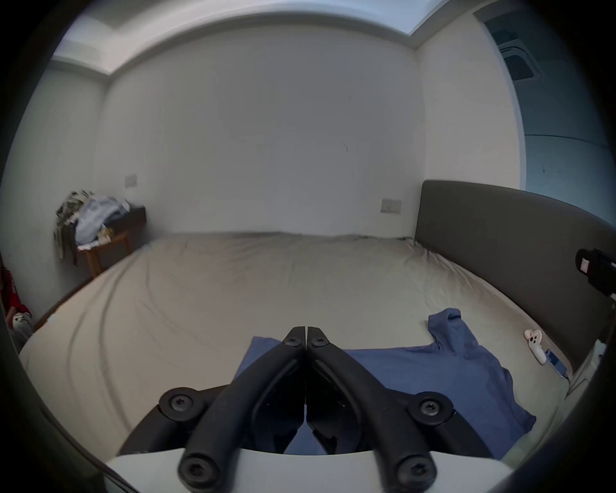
Q: So how far away from us is the shirt located at <434, 367> in this picture?
[A] 29.1 centimeters [B] 19.0 centimeters
A: A
Q: how far apart pixel <222, 185> and pixel <452, 357>
[A] 76.0 centimeters [B] 144.1 centimeters [C] 273.4 centimeters [D] 518.7 centimeters
A: B
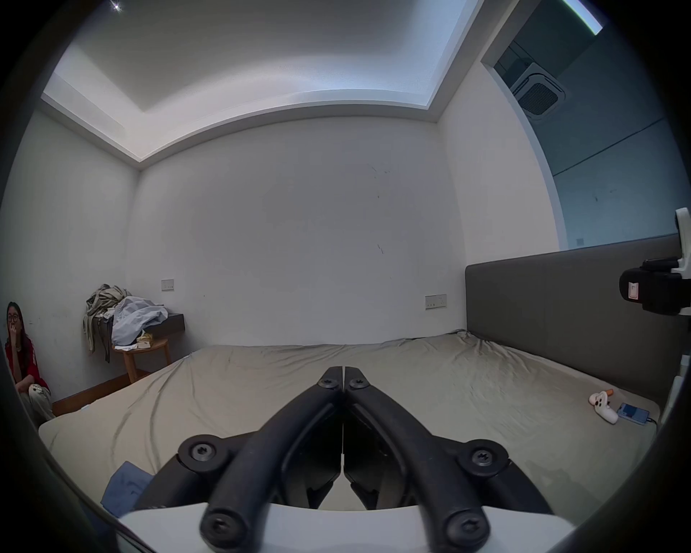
Q: So how far away from us is pixel <201, 273> in this picture?
[A] 87.7 centimeters [B] 134.1 centimeters
A: B
Q: how far apart pixel <256, 414> and pixel <201, 273>
[A] 124.2 centimeters [B] 197.4 centimeters
A: A
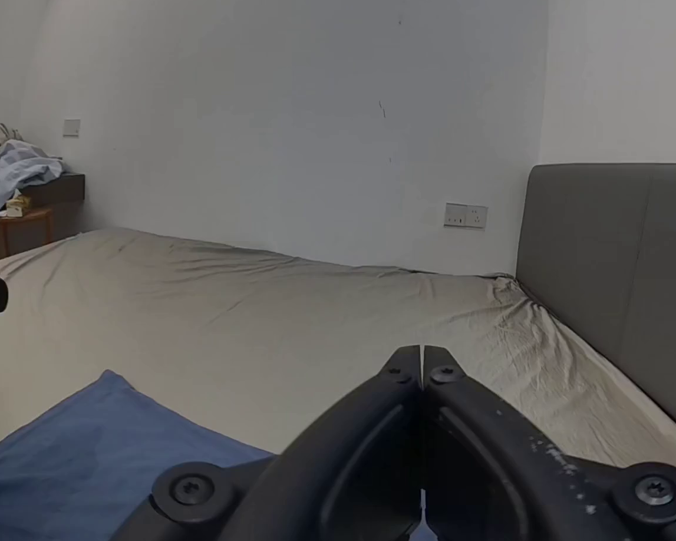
Q: So how far away from us is pixel <211, 101> in this picture?
[A] 88.2 centimeters [B] 130.1 centimeters
A: B
Q: how far apart pixel <386, 294> and pixel <559, 174>
[A] 38.7 centimeters [B] 70.1 centimeters
A: B
